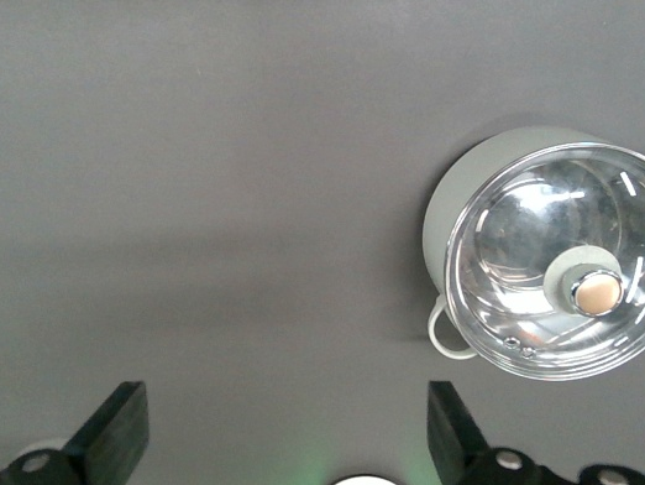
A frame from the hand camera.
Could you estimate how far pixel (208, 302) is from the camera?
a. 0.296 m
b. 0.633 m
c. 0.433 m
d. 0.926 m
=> b
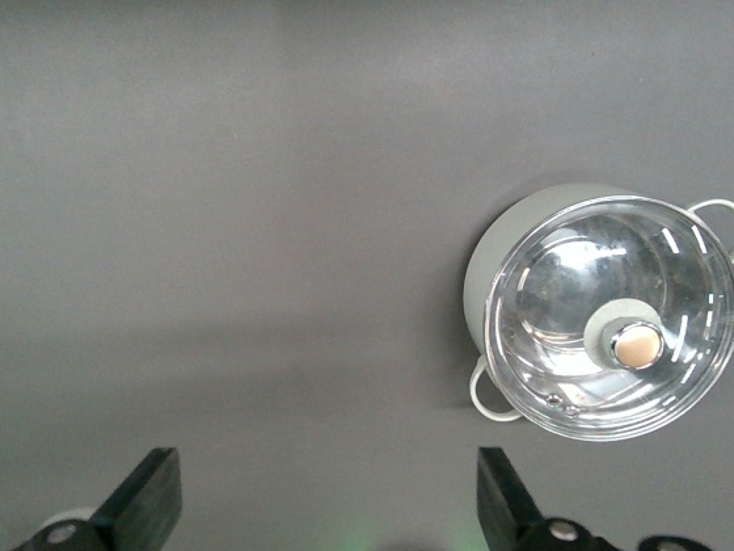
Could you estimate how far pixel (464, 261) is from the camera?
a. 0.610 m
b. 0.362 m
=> a
